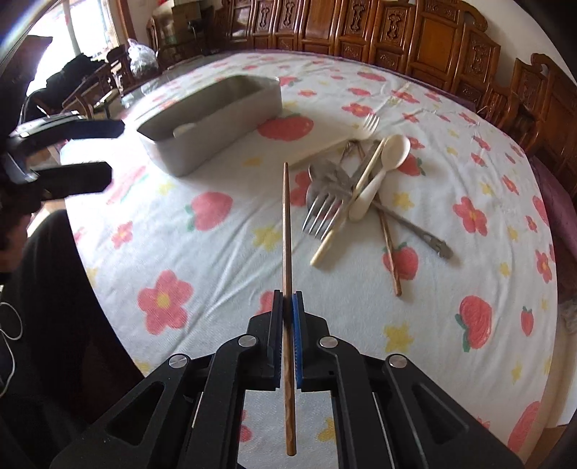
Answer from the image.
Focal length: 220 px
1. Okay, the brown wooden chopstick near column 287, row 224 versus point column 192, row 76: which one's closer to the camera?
The brown wooden chopstick near column 287, row 224 is nearer the lens.
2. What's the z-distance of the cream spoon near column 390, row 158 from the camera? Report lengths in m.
That's 0.231 metres.
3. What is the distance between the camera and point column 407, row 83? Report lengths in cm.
Around 42.2 centimetres.
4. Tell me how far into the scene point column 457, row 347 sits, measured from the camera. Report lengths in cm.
Around 12.8 centimetres.
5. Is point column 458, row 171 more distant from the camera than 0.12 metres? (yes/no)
yes
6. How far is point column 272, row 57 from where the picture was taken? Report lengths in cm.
Somewhere near 55.4 centimetres.
